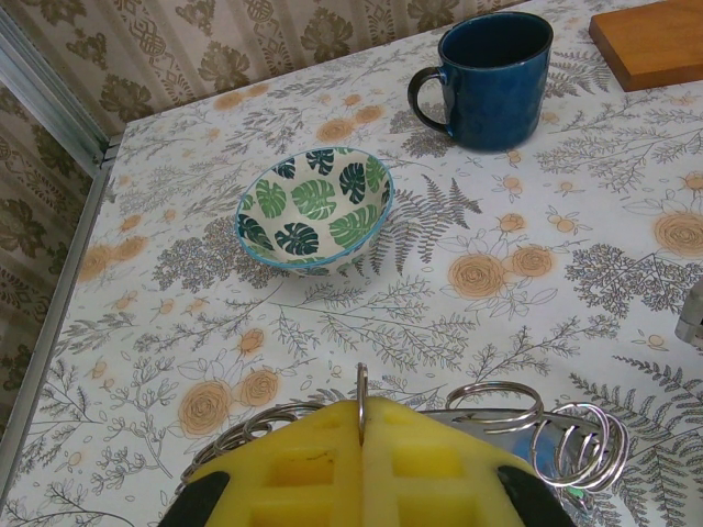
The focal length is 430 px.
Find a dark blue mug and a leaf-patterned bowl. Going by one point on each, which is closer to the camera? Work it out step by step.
Dark blue mug: pixel (494, 77), depth ≈ 32.2 cm
Leaf-patterned bowl: pixel (315, 210), depth ≈ 37.4 cm
Compare the depths: 32.2 < 37.4
Closer to the camera: dark blue mug
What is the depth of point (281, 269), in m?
0.360
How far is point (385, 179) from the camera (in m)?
0.320
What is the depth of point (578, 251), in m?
0.308
